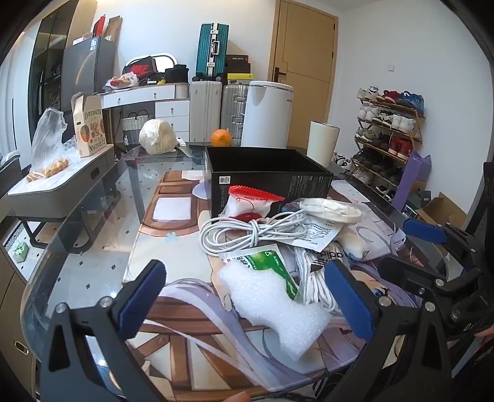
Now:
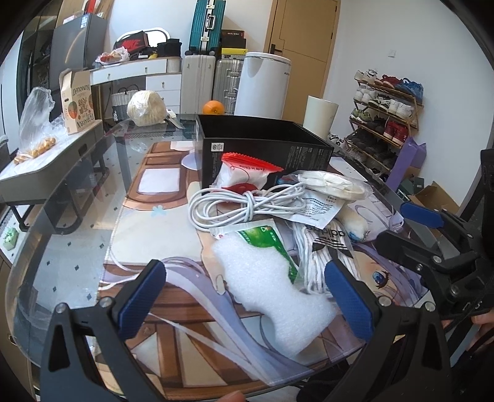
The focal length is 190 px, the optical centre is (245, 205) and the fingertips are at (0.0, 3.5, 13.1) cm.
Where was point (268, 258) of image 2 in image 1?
[268, 278]
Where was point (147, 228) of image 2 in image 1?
[162, 252]
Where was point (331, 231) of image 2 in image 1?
[330, 253]
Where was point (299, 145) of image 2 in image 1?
[300, 174]
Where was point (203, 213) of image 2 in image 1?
[212, 240]
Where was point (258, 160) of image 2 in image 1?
[261, 191]
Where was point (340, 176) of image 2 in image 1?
[338, 202]
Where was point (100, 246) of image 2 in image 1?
[112, 267]
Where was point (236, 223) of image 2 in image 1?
[242, 248]
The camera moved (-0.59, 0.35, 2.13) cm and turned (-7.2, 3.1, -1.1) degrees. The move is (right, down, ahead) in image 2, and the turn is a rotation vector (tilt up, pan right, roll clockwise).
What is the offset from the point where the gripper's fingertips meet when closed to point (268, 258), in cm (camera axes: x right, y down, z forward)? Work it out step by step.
Match in image 1: (268, 278)
Lens distortion: small
Corrected for the turn = (268, 278) rotated by (7.2, -3.1, 1.1) degrees = (256, 252)
Shift in x = 256 − 268 = -12 px
Pixels from centre = 256 − 245 = 11 px
Depth = (focal length × move right − pixels from centre × move ahead) ÷ shift = (190 × (-0.59) − 11 × 2.13) ÷ (-12) = (-112.1 − 23.43) ÷ (-12) = -135.53 ÷ (-12) = 11.3 cm
Right of the camera = (x − centre x) × depth ÷ focal length = (268 − 245) × 11.3 ÷ 190 = 1.4 cm
Down from the camera = (y − centre y) × depth ÷ focal length = (258 − 205) × 11.3 ÷ 190 = 3.2 cm
From the fingertips = (right, down, depth) − fingertips = (1.4, 3.2, 11.3) − (0.0, 3.5, 13.1) = (1.4, -0.3, -1.8) cm
Between the fingers? yes
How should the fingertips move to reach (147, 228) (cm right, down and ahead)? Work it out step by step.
Match in image 1: (162, 252)
Lens distortion: too large to triangulate
Estimated depth ≈ 17.3 cm
Right of the camera ≈ -9.9 cm
Down from the camera ≈ 2.3 cm
From the fingertips = (right, down, depth) − fingertips = (-9.9, 2.3, 17.3) − (0.0, 3.5, 13.1) = (-9.9, -1.2, 4.2) cm
Between the fingers? no
